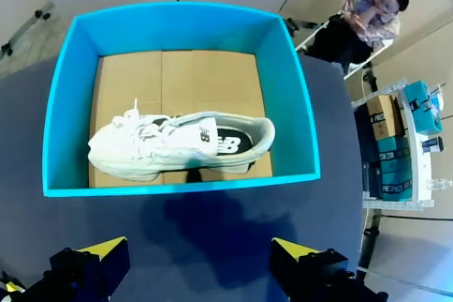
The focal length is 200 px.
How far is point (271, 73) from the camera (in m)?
0.34
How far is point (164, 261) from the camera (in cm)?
33.7
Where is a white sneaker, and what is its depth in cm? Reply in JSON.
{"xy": [136, 147], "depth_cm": 26.1}
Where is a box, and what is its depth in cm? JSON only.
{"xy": [175, 25], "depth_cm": 29.2}
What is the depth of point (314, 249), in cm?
38.0
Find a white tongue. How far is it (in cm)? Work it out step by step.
Pixel: (198, 135)
Endpoints: (169, 136), (217, 136)
Span in pixels = 217 - 169 = 48 px
Real span ≈ 6.3 cm
Depth = focal length * real span / span in pixels = 200 * 6.3 / 48 = 26.2 cm
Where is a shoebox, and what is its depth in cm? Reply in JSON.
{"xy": [192, 33], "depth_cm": 31.9}
